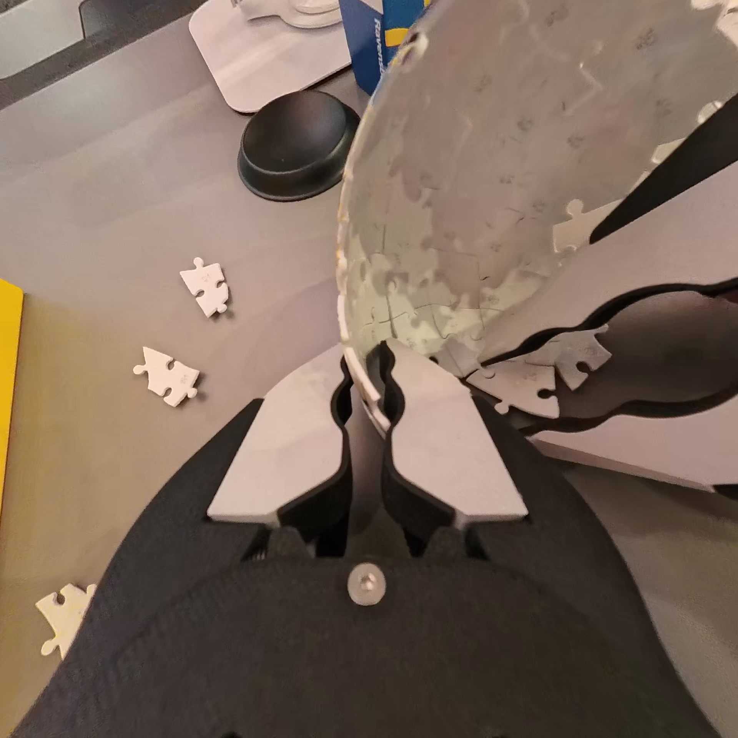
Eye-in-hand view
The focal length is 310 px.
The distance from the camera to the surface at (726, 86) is 85 millimetres.
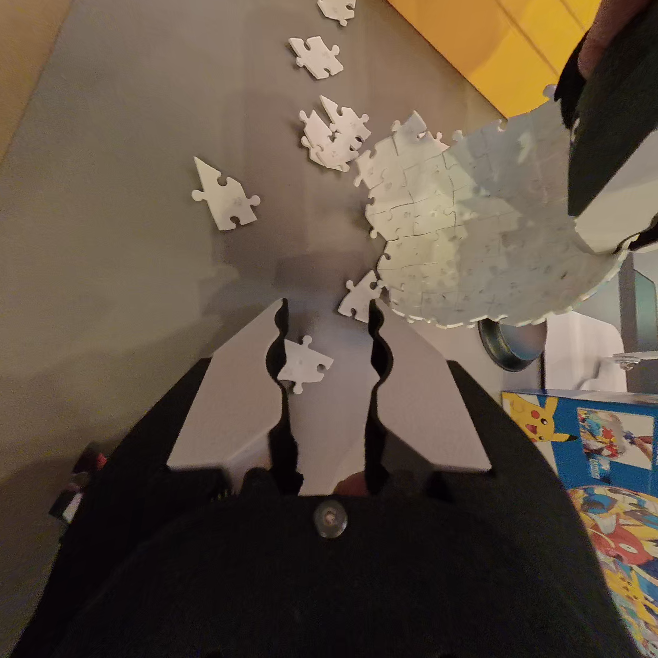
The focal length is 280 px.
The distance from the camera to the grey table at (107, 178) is 137 millimetres.
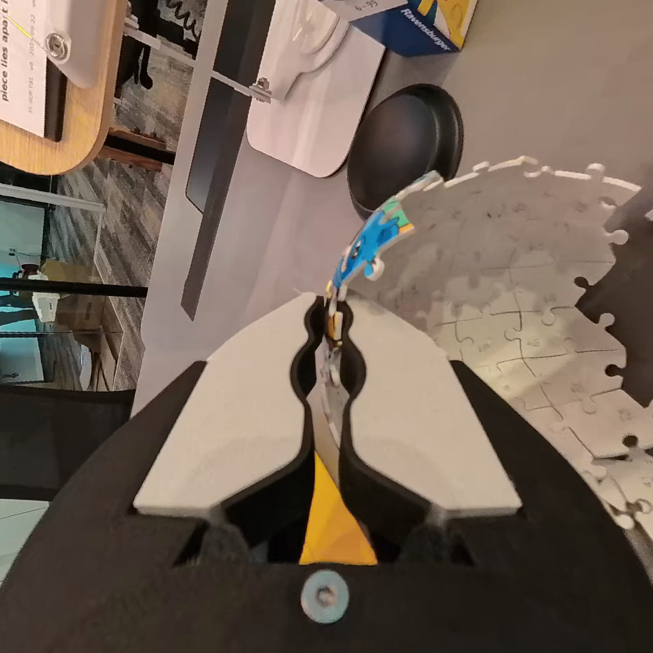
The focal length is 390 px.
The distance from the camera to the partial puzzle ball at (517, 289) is 184 millimetres.
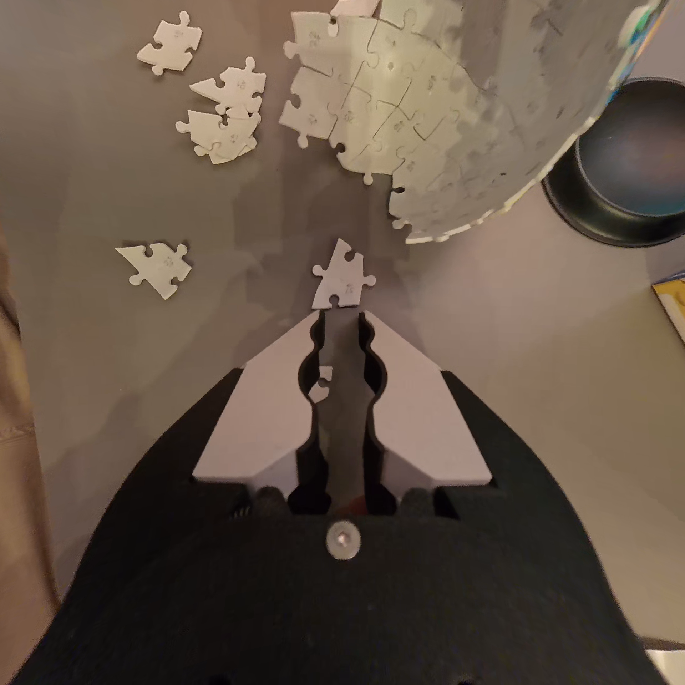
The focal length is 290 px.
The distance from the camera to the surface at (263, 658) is 38 millimetres.
